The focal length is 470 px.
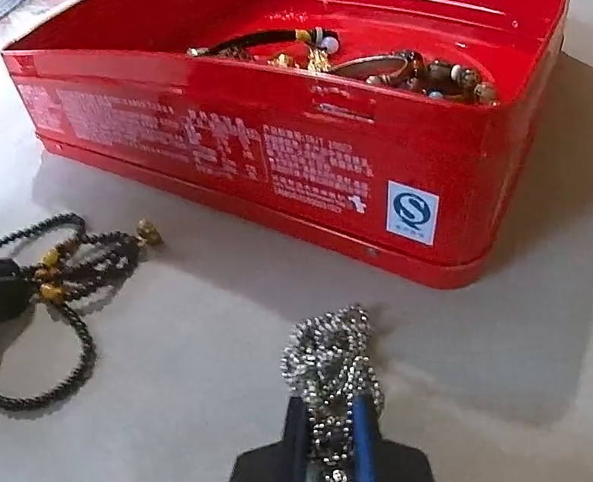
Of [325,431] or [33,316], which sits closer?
[325,431]

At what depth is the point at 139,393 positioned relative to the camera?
13.2 centimetres

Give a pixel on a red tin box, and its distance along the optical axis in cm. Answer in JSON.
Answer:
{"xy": [253, 135], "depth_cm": 14.2}

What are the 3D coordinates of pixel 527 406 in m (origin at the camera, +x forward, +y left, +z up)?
(0.113, -0.064, -0.045)

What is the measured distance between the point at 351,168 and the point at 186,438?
3.49 inches

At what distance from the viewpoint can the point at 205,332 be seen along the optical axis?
144 millimetres

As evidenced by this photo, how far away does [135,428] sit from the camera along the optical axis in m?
0.124

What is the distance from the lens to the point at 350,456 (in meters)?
0.106

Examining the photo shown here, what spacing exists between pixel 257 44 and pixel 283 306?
17.6 cm

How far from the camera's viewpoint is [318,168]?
137 mm

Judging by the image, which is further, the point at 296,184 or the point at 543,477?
the point at 296,184

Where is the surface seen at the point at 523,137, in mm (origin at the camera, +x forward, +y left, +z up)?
(131, -69, 34)

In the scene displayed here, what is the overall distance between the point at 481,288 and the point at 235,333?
0.080 meters

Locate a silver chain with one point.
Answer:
(329, 341)

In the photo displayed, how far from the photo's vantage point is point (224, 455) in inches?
4.55

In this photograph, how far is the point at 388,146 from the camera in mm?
118

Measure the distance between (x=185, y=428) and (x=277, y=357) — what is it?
0.113 feet

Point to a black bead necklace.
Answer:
(78, 326)

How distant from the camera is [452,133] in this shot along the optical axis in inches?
4.12
